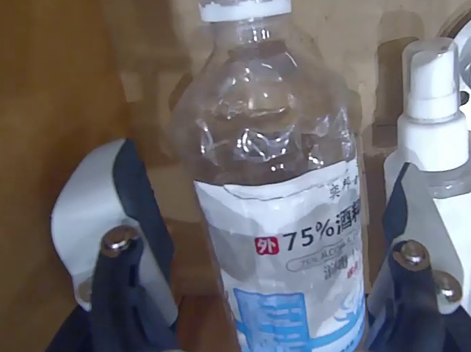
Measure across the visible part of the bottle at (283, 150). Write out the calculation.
Physical size ~ 5.0 cm
Edges: (194, 180), (352, 128)
Size in pixels = sqrt((352 - 194)**2 + (180 - 128)**2) = 166 px
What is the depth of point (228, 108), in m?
0.090
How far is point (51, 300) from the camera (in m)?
0.100
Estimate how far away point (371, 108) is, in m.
0.146
